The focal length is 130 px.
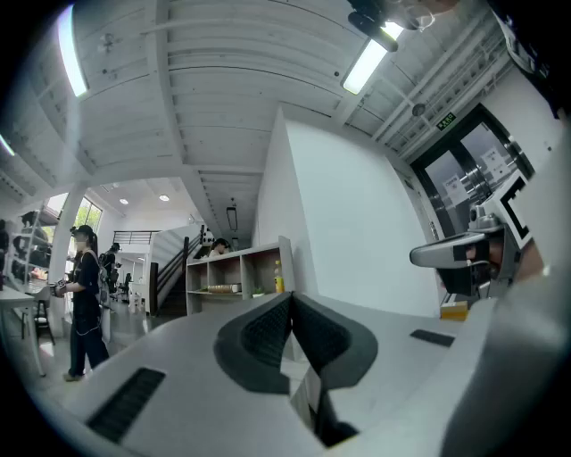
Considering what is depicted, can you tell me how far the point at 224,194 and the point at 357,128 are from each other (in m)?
2.637

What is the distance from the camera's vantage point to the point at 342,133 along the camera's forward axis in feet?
4.186

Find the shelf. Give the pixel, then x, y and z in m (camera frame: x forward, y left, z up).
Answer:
(235, 264), at (0.876, 0.367, -0.266)

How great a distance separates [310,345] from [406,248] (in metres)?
1.265

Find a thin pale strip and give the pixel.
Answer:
[222,289]

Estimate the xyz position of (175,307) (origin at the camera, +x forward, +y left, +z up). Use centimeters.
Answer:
(252.3, 288.1, -207.7)

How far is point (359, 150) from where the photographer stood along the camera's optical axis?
123.7cm

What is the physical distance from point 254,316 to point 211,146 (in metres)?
2.177

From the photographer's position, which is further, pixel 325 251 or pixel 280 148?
pixel 280 148

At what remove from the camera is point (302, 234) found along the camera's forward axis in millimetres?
715

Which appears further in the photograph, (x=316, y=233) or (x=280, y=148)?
(x=280, y=148)

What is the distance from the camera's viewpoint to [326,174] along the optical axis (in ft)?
2.879

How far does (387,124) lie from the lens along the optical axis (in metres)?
1.303

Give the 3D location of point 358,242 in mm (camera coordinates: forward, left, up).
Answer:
(738, -411, -95)

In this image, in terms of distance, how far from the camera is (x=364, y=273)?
0.673 m

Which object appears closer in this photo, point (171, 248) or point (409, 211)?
point (409, 211)

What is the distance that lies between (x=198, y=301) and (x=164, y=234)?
3596 millimetres

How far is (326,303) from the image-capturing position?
0.280 ft

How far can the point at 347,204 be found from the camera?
2.716 feet
